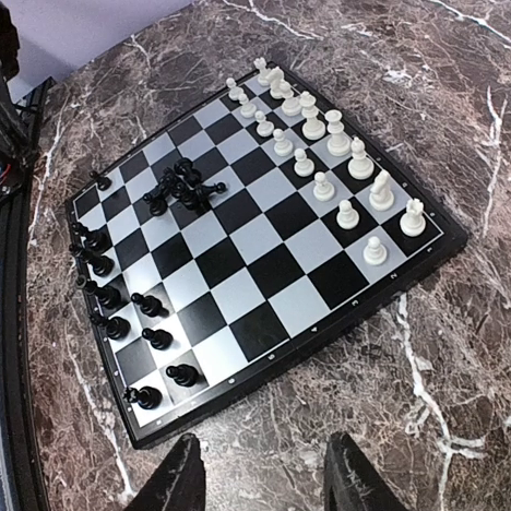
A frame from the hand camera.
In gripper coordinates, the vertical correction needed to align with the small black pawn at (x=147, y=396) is 105 millimeters down.
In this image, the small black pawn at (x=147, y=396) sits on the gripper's left.
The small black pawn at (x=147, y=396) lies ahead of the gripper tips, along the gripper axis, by 117 millimeters.
